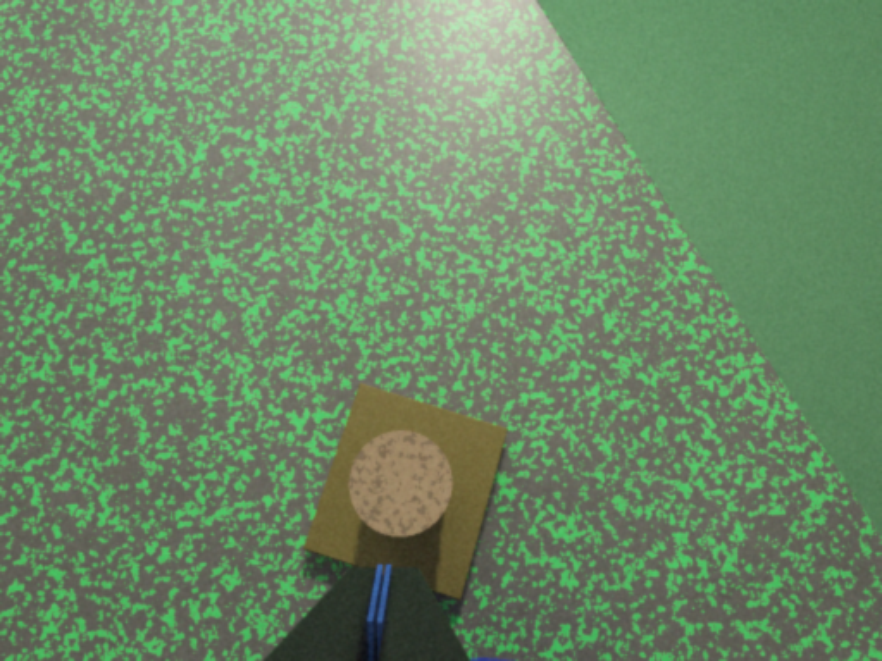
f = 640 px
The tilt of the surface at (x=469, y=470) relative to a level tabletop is 0 degrees.
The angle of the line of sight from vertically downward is 14 degrees.
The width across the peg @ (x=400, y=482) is 0.031 m.
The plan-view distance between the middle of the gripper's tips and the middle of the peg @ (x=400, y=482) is 0.022 m.
